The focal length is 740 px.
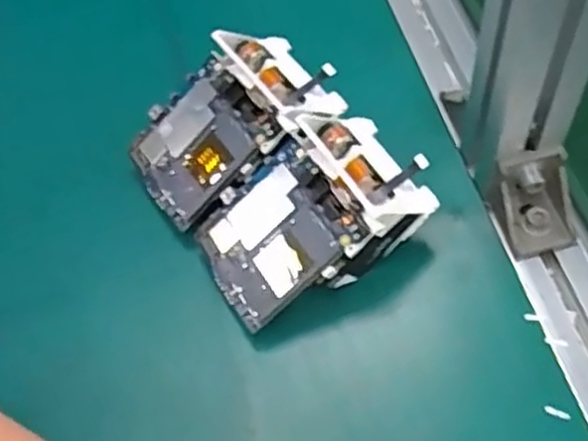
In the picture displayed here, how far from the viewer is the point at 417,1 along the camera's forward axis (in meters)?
0.509

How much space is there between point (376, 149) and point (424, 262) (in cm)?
6.7

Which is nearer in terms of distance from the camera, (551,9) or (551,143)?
(551,9)

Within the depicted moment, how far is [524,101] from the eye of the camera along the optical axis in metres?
0.347

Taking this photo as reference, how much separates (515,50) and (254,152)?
0.469 ft

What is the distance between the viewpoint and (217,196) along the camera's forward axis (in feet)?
1.306

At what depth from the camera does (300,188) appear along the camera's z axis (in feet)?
1.226

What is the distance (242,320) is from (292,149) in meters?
0.092

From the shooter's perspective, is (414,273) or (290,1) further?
(290,1)

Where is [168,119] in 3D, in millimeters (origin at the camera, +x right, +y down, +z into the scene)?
(-72, -58, 425)

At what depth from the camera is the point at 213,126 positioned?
407mm

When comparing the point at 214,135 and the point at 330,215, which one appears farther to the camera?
the point at 214,135

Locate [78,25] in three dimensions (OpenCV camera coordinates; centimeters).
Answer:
(-16.8, -15.3, 58.1)

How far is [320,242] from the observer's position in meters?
0.363

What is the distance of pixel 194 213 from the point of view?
40.4 cm

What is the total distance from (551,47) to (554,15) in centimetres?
1.8

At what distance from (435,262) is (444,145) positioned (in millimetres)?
75

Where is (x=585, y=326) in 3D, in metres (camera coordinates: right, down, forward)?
(0.154, 0.056, 0.387)

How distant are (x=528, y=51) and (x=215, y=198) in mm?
176

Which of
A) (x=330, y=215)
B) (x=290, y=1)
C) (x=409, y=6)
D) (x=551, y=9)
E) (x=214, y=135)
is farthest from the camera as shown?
(x=290, y=1)

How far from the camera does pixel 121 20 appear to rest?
0.587m

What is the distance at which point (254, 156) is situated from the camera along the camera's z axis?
15.51 inches

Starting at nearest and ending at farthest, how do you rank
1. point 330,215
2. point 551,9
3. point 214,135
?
point 551,9, point 330,215, point 214,135
